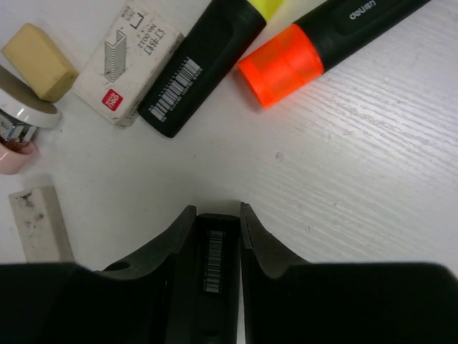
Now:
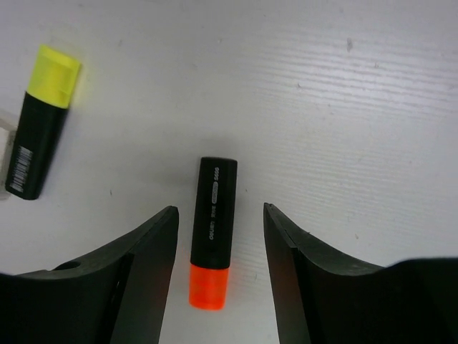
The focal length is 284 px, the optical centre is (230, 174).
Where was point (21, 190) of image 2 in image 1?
[163, 118]
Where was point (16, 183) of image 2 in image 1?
[159, 107]
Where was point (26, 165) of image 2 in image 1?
[185, 86]
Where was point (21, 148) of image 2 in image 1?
[188, 61]
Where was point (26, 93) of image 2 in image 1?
out of view
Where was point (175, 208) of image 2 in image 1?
on the gripper
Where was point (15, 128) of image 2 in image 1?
[179, 35]
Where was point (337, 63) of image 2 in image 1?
out of view
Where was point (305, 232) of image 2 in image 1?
on the gripper
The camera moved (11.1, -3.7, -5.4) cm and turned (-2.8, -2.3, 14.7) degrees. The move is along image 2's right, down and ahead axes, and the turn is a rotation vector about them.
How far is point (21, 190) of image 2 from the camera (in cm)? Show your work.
Same point in image 1: (163, 118)
Lens distortion: small
With the camera's turn undone = (163, 118) rotated by (2.8, 2.3, -14.7) degrees = (161, 122)
Parallax in x = 161 - 21 = 140 px
Pixels from centre = 161 - 230 = -69 px
Depth = (focal length * move right - pixels from centre * move ahead) / parallax = (284 * 11.1 - (-69) * (-5.4)) / 140 = (3152.4 - 372.6) / 140 = 2779.8 / 140 = 19.9 cm
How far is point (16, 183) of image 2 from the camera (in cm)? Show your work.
Same point in image 1: (159, 107)
Lens distortion: small
With the camera's turn undone = (159, 107) rotated by (2.8, 2.3, -14.7) degrees = (154, 112)
Parallax in x = 154 - 16 = 138 px
Pixels from centre = 154 - 230 = -76 px
Depth = (focal length * move right - pixels from centre * move ahead) / parallax = (284 * 11.1 - (-76) * (-5.4)) / 138 = (3152.4 - 410.4) / 138 = 2742 / 138 = 19.9 cm
